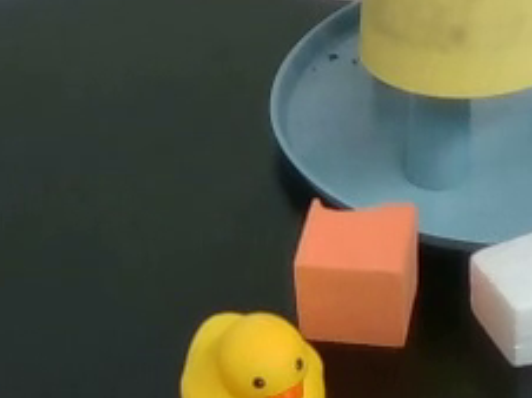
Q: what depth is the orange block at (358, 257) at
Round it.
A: 47 centimeters.
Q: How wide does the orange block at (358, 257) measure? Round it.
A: About 4 centimeters, judging by the image.
